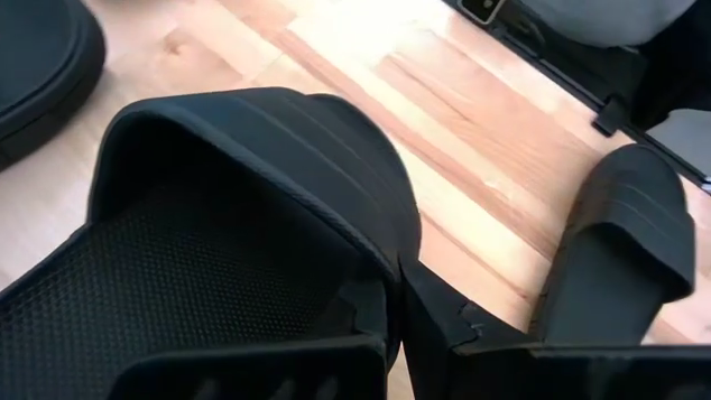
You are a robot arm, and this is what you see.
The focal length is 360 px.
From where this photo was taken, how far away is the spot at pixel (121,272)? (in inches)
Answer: Looks like 4.9 in.
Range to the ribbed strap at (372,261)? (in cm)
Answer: It's about 8.7 cm away.
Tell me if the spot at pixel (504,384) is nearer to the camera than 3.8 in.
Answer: Yes.
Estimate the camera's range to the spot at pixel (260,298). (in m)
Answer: Roughly 0.136 m from the viewpoint.
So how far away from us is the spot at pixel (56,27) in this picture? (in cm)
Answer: Maybe 31.8 cm.
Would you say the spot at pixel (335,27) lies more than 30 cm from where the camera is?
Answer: Yes.
